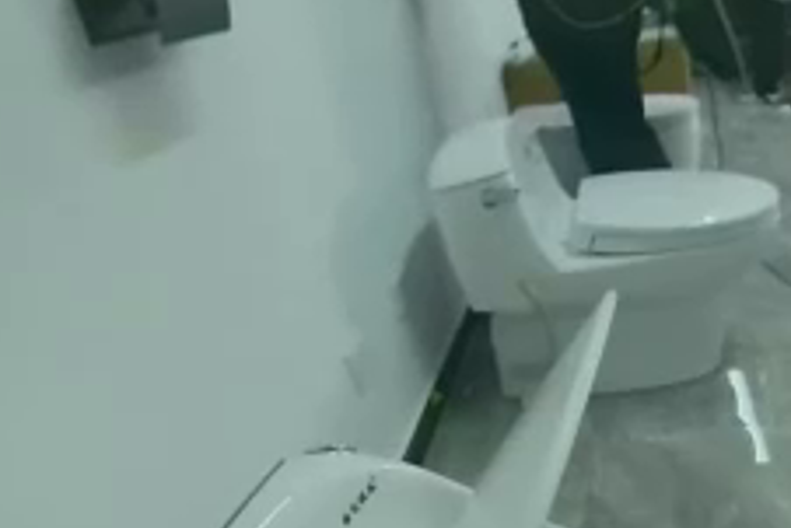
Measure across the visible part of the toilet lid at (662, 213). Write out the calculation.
True size: about 40.9 cm
Edge pixels: (575, 213), (775, 213)
Size in pixels = 775 - 575 = 200 px
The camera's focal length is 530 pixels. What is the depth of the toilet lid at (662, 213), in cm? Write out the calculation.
Distance = focal length * true size / size in pixels = 530 * 40.9 / 200 = 108.4 cm
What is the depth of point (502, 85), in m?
2.28
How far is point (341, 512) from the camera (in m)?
0.42
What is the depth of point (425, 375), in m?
1.30
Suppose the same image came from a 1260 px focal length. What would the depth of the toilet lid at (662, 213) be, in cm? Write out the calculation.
Distance = focal length * true size / size in pixels = 1260 * 40.9 / 200 = 257.7 cm
